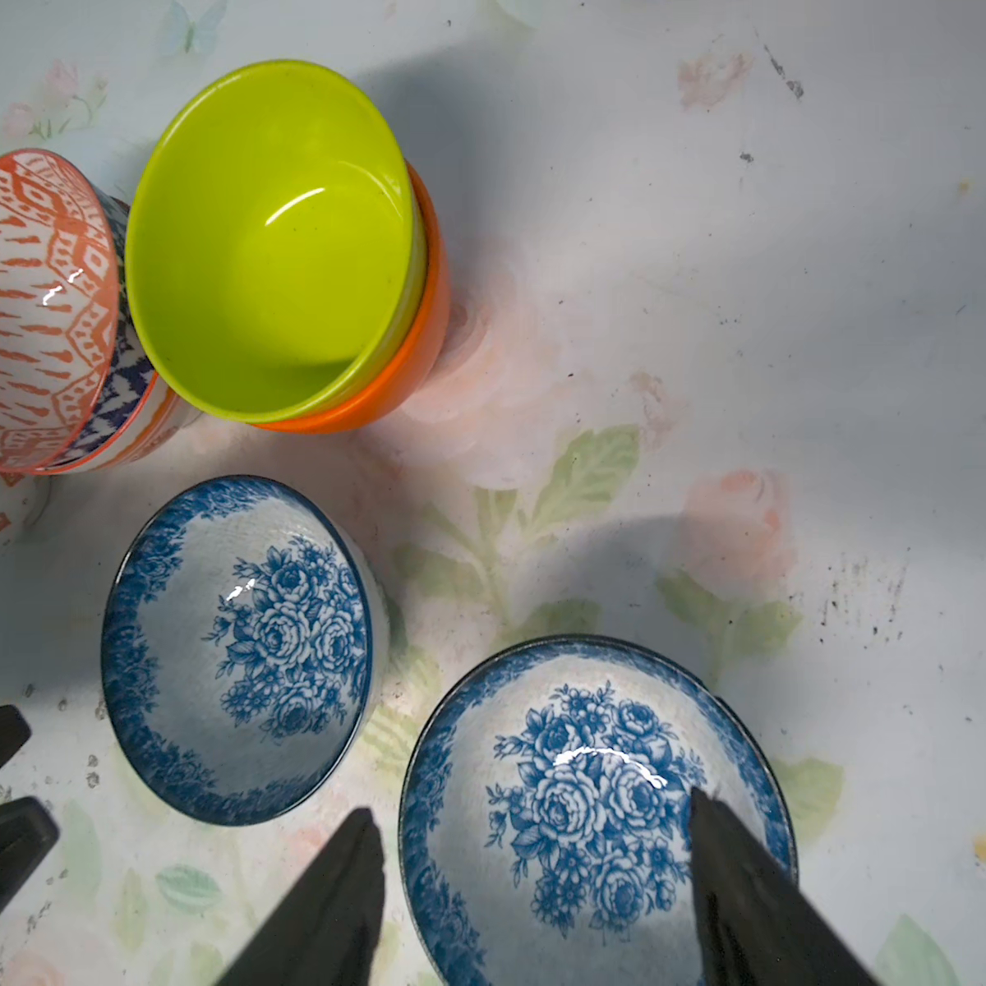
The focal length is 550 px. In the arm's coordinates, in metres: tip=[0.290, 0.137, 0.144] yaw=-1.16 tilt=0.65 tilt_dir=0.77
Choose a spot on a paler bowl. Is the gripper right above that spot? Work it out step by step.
Paler bowl: at (573, 741)
Where the gripper would land: (604, 700)
Error right in the picture ≈ -0.014 m
Error up in the picture ≈ -0.017 m
Picture right, in the arm's axes = (cos(yaw), sin(yaw)) = (cos(-1.16), sin(-1.16)) = (0.399, -0.917)
Picture up, in the arm's axes = (-sin(yaw), cos(yaw)) = (0.917, 0.399)
Move = error right × picture right + error up × picture up = -0.014 × (0.399, -0.917) + (-0.017) × (0.917, 0.399) = (-0.021, 0.006) m
Target = tip + move = (0.290, 0.137) + (-0.021, 0.006) = (0.269, 0.143) m
Distance to move = √((-0.021)² + 0.006²) = 0.022 m
Lined up (within 0.02 m)? 0.022 ≥ 0.02, so no
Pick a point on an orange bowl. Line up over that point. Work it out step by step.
Orange bowl: at (408, 367)
Where the gripper would land: (604, 700)
Error right in the picture ≈ -0.065 m
Error up in the picture ≈ 0.112 m
Picture right, in the arm's axes = (cos(yaw), sin(yaw)) = (cos(-1.16), sin(-1.16)) = (0.399, -0.917)
Picture up, in the arm's axes = (-sin(yaw), cos(yaw)) = (0.917, 0.399)
Move = error right × picture right + error up × picture up = -0.065 × (0.399, -0.917) + 0.112 × (0.917, 0.399) = (0.077, 0.104) m
Target = tip + move = (0.290, 0.137) + (0.077, 0.104) = (0.367, 0.241) m
Distance to move = √(0.077² + 0.104²) = 0.129 m
Lined up to begin with (within 0.02 m)? 0.129 ≥ 0.02, so no
